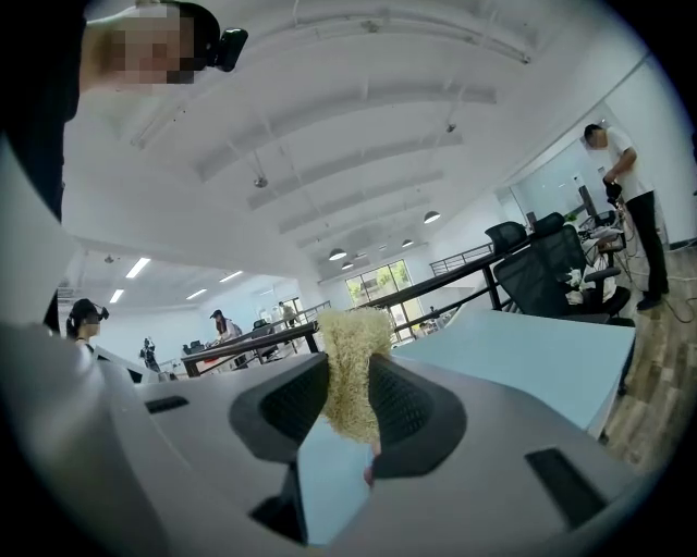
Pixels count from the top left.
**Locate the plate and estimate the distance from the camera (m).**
can't see any plate

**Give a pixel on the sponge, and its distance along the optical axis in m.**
(351,371), 0.10 meters

